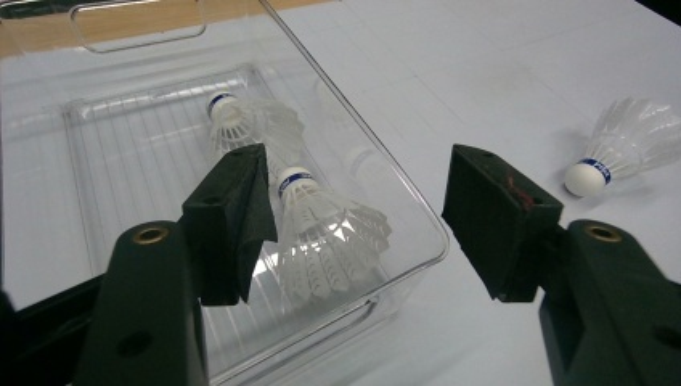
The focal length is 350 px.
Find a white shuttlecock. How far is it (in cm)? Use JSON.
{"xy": [635, 142], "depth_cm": 25.2}
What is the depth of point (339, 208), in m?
0.164
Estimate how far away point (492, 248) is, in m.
0.089
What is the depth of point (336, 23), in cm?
37.6
